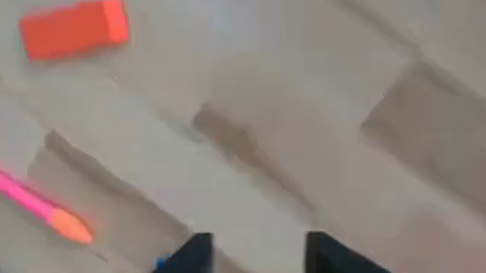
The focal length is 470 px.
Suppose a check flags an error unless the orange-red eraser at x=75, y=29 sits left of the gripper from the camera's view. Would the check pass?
yes
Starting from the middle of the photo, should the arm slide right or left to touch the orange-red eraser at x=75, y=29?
left
